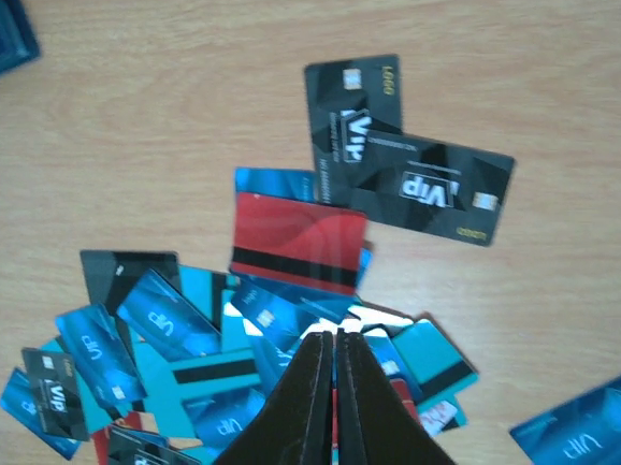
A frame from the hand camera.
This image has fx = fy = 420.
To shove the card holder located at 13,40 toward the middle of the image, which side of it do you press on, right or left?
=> left
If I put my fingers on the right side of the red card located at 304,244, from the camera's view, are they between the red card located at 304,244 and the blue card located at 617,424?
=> yes
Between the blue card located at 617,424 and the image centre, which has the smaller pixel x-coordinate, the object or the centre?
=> the centre
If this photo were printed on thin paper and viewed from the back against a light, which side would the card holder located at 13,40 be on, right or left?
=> right
